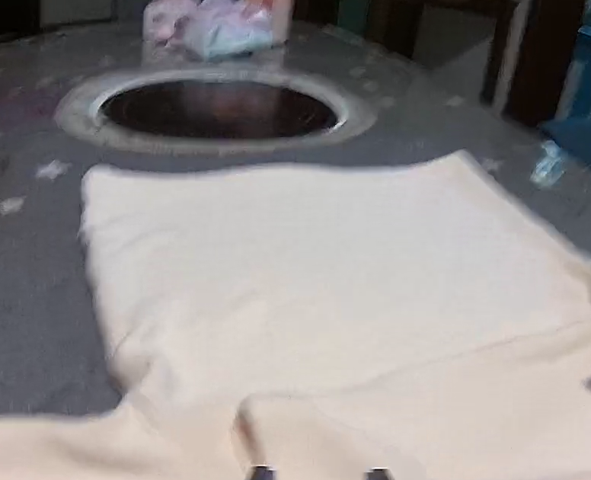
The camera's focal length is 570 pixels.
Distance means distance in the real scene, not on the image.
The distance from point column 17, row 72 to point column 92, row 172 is 17.8 inches.
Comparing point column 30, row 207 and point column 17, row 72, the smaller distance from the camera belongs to point column 30, row 207.
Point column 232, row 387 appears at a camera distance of 8.2 inches.
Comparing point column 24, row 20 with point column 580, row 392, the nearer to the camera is point column 580, row 392.
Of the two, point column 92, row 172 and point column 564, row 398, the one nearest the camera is point column 564, row 398.
